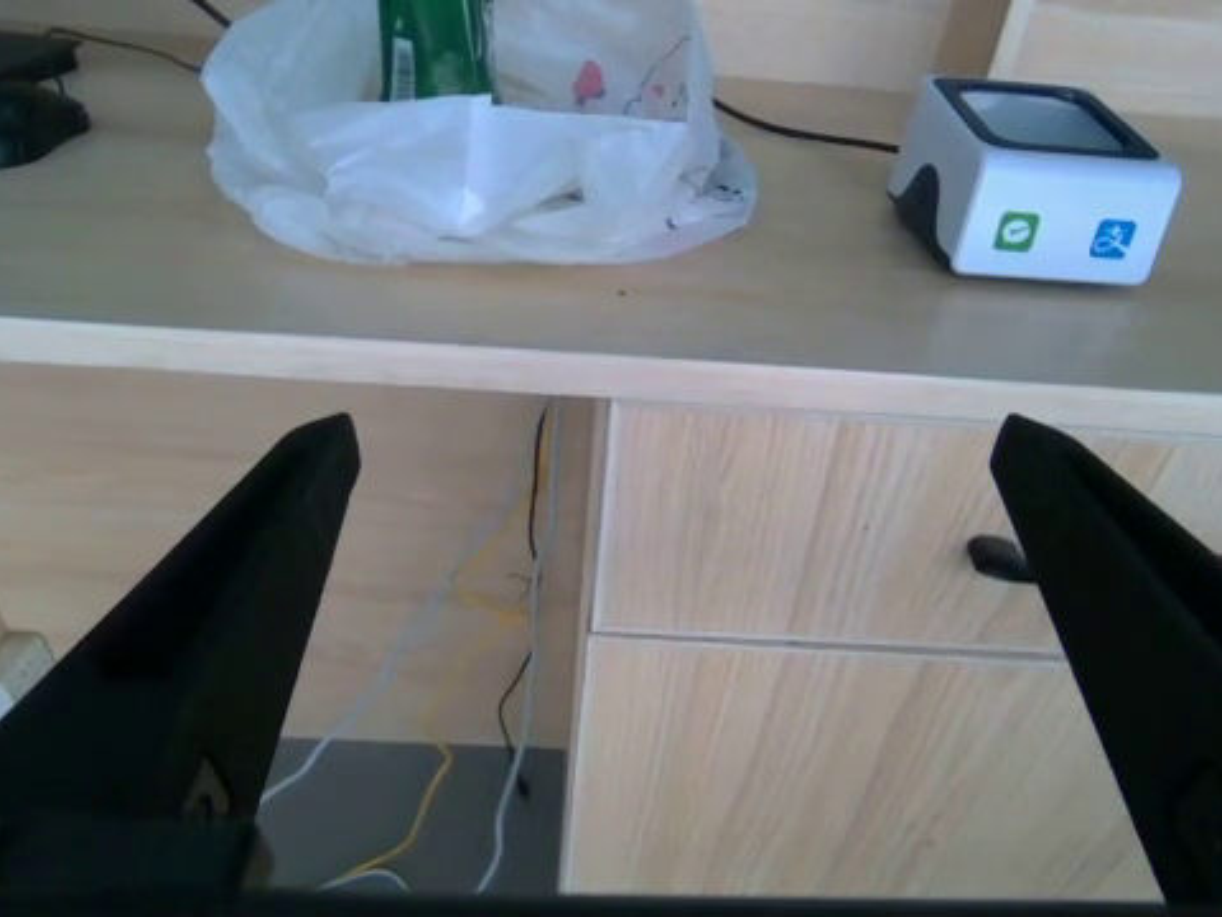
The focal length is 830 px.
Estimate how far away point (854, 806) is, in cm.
47.5
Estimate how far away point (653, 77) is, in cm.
49.6
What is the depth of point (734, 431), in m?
0.317
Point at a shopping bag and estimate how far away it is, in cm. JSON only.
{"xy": [482, 154], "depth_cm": 26.2}
